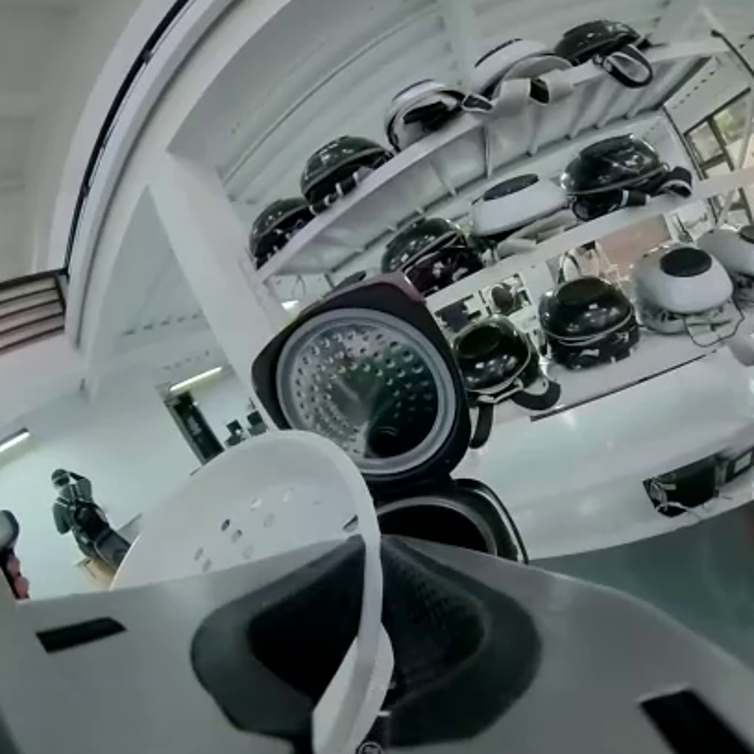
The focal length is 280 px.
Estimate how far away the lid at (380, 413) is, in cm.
36.2
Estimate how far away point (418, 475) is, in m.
0.376
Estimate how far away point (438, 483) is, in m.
0.369
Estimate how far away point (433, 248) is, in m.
0.779
